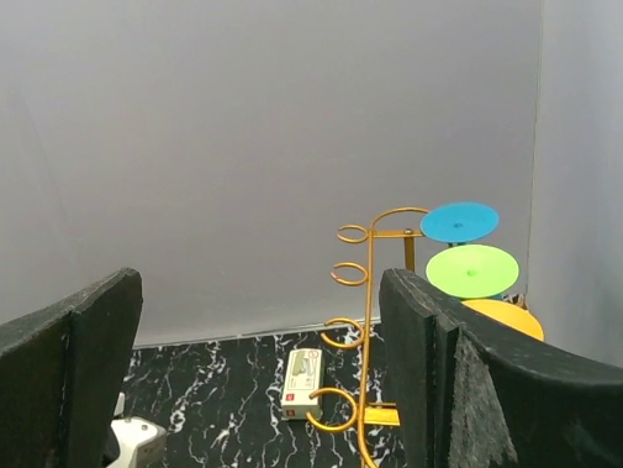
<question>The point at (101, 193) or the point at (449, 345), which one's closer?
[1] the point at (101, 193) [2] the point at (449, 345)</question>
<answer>[2]</answer>
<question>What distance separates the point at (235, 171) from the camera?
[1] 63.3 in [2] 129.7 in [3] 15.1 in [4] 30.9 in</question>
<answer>[4]</answer>
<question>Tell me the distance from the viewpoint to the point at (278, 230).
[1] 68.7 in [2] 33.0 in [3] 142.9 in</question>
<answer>[2]</answer>
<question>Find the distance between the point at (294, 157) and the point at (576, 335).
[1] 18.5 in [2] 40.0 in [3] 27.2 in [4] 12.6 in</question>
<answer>[1]</answer>
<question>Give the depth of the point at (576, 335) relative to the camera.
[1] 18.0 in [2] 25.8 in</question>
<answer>[2]</answer>
